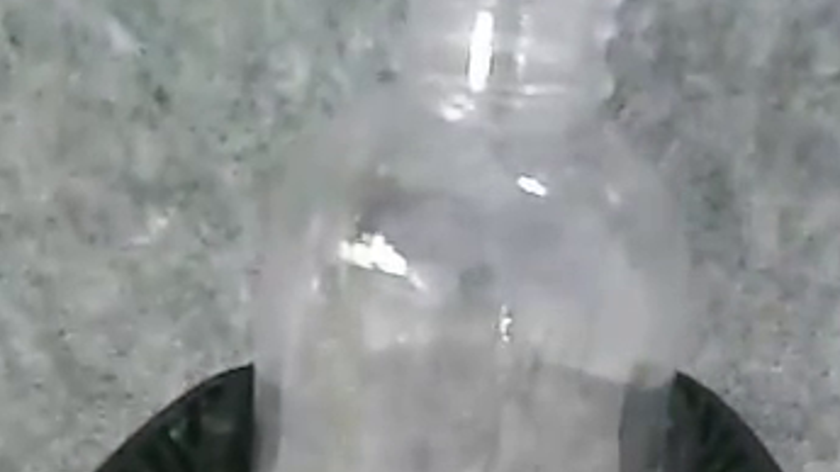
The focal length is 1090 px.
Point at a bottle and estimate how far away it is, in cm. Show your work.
Location: (473, 310)
Opposite edges: (257, 365), (670, 380)
Apparent span = sqrt((670 - 257)**2 + (380 - 365)**2) = 413 px
True span ~ 4.9 cm
Depth = focal length * true span / apparent span = 1090 * 4.9 / 413 = 12.9 cm
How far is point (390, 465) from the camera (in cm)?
13.1
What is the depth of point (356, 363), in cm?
12.6
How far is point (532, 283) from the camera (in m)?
0.12
